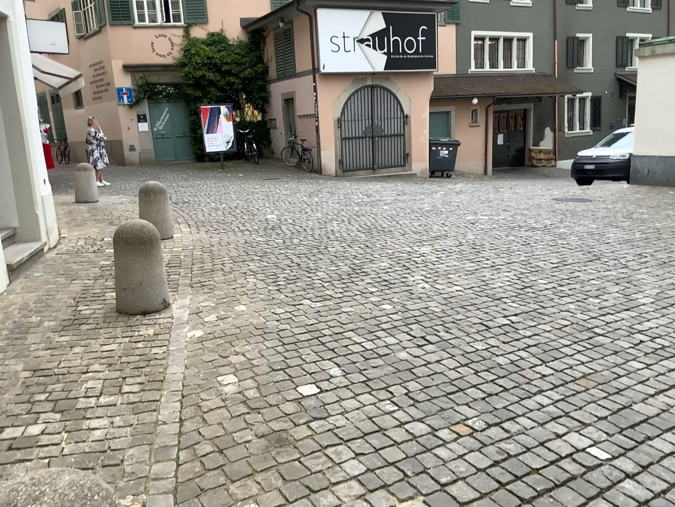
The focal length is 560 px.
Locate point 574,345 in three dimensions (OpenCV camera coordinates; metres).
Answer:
(1.56, 0.59, 3.60)

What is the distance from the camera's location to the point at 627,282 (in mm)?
4969

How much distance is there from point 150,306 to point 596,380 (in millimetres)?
3063

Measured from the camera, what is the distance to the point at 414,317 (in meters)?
4.06

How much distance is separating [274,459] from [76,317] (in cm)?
241

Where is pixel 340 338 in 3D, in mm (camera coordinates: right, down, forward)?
(55, 551, 3672)

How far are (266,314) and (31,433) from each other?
1807 millimetres

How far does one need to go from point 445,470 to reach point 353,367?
1.02 meters

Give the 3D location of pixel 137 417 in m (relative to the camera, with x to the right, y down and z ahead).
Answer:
(-0.95, 0.79, 2.73)

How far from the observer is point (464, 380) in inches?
122

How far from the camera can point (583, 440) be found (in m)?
2.54

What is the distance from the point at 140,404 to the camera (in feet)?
9.37

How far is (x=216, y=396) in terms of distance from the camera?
2.92 metres

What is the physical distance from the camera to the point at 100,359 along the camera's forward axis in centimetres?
339

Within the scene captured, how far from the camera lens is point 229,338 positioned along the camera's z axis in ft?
12.1

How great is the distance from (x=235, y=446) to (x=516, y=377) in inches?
63.8

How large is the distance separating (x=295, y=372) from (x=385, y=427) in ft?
2.42

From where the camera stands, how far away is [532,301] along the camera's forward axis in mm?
4441
